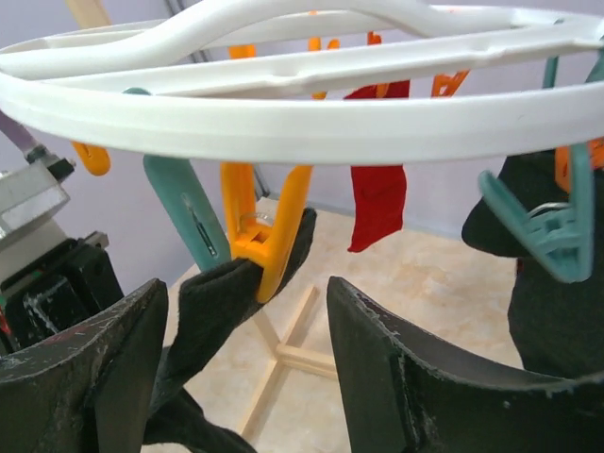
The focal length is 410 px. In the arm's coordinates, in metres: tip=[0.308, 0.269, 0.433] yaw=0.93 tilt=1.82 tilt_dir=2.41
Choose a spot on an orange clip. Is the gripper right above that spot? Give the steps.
Orange clip: at (263, 231)
Spot straight below the gripper: (247, 285)
Offset right in the picture ≈ 0.012 m
Offset up in the picture ≈ 0.006 m
Picture right, in the arm's axes = (cos(yaw), sin(yaw)) = (cos(0.93), sin(0.93)) = (0.598, 0.802)
Picture up, in the arm's axes = (-sin(yaw), cos(yaw)) = (-0.802, 0.598)
Move = offset right · picture right + offset up · picture up = 0.012 · (0.598, 0.802) + 0.006 · (-0.802, 0.598) = (0.002, 0.013) m
Goal = tip + move = (0.308, 0.269) + (0.002, 0.013) = (0.310, 0.282) m
Distance to move = √(0.002² + 0.013²) = 0.013 m
Lined up (within 0.02 m)? 0.013 < 0.02, so yes
